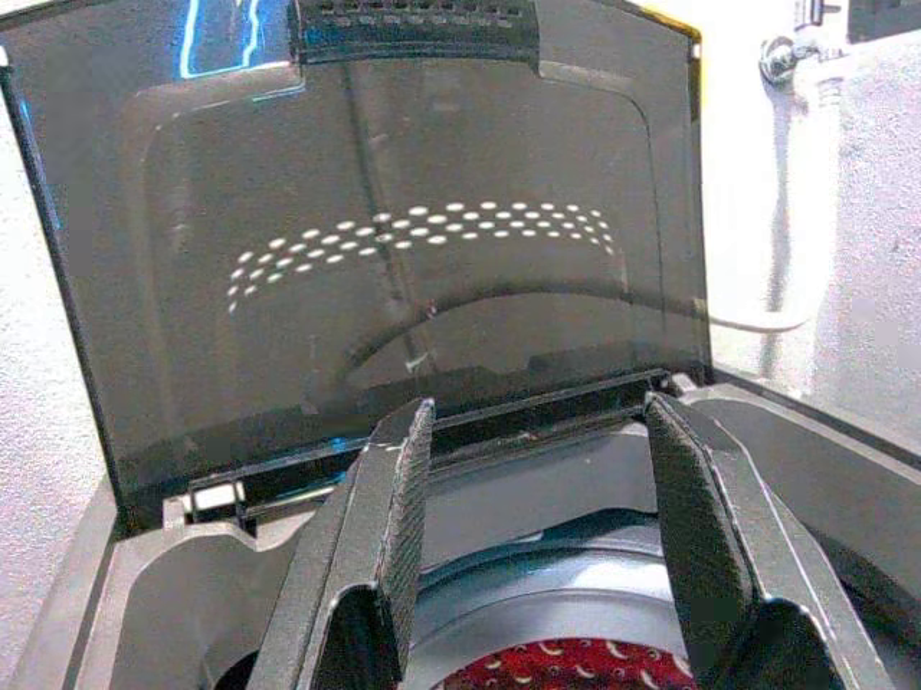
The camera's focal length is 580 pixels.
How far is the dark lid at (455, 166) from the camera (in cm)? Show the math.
True span ≈ 43.1 cm
Endpoints: (59, 265), (695, 107)
Span in the image = √((695 − 59)² + (265 − 107)²) = 655 px
Depth = focal length × true span / span in the image = 580 × 43.1 / 655 = 38.2 cm
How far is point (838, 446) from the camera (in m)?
0.365
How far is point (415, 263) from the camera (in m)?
0.384
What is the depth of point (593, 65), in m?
0.397
